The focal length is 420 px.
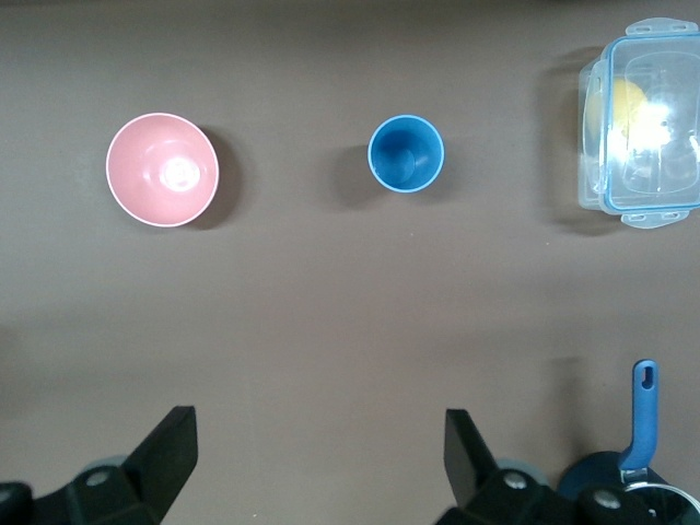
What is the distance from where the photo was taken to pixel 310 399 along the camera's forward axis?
607mm

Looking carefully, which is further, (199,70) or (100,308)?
(100,308)

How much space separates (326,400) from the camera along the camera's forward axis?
60.8 cm

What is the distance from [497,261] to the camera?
0.587 metres

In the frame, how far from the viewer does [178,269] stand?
1.901 feet

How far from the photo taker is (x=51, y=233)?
570mm

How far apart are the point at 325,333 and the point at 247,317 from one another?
0.110 m

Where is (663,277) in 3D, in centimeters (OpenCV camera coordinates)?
(44.1, 1.9, 59.5)

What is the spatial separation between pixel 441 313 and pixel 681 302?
0.347 meters

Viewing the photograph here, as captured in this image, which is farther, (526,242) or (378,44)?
(526,242)

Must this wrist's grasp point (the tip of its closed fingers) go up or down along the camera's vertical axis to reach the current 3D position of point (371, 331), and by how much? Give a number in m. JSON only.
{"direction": "down", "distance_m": 0.036}

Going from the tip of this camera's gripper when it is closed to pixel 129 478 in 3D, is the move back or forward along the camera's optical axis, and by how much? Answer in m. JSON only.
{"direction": "back", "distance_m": 0.053}

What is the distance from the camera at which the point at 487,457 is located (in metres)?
0.115

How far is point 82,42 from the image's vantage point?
0.540m

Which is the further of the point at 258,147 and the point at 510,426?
the point at 510,426

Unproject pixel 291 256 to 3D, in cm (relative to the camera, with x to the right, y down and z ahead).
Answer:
(-8.4, -1.1, 58.0)

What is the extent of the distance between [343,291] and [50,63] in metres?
0.483

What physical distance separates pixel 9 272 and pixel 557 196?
759 millimetres

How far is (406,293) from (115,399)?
442mm

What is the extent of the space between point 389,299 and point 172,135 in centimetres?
35.6

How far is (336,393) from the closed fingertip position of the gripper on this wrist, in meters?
0.461

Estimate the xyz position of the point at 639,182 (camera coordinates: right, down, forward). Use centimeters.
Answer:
(37.7, -10.8, 55.1)

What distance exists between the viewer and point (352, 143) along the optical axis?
1.848ft

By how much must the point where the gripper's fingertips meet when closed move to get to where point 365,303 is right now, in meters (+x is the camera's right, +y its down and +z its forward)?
(0.029, -0.005, 0.427)

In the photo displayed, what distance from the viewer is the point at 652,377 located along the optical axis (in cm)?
51.1
